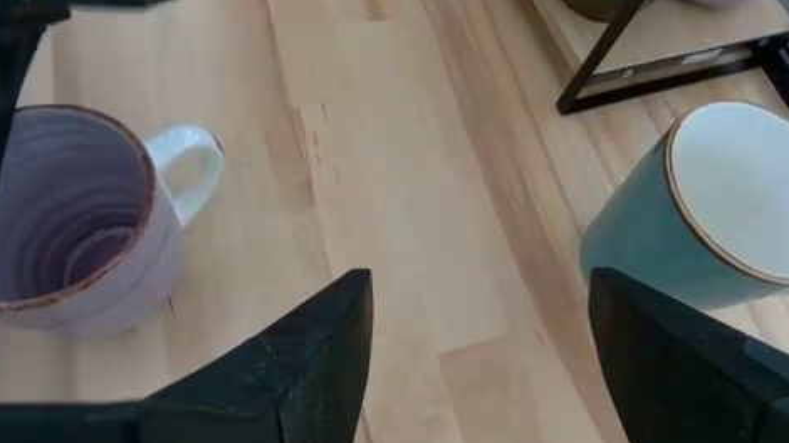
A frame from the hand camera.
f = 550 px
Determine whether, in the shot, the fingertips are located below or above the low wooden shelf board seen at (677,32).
In the shot, the fingertips are below the low wooden shelf board seen at (677,32).
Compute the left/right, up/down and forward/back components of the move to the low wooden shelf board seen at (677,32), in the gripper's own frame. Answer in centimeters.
The gripper should go 16.4cm to the right, 2.8cm up and 31.3cm forward.
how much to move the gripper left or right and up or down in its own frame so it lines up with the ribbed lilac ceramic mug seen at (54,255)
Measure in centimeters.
You'd move 20.7cm to the left and 7.1cm down.
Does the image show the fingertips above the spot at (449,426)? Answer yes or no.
Yes.
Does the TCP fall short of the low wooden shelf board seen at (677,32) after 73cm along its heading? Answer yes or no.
no
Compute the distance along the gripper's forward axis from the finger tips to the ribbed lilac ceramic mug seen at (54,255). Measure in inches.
Approx. 6.0in.
